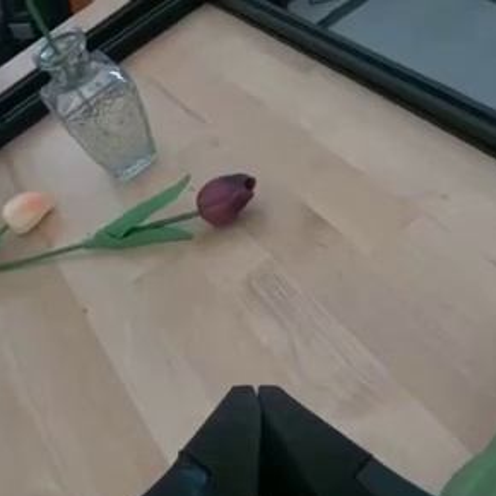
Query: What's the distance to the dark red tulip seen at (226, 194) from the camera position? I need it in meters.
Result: 0.416 m
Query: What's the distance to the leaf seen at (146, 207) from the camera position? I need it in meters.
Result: 0.445 m
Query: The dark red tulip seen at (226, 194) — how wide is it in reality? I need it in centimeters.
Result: 4.4 cm
